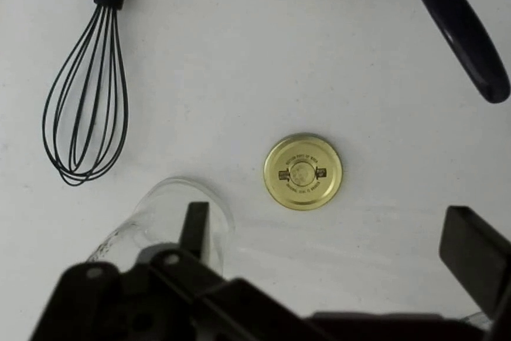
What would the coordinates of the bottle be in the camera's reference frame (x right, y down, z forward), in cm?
-7.4, 3.3, 36.1
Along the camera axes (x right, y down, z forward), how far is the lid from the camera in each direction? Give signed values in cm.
4.5, 0.2, 36.6
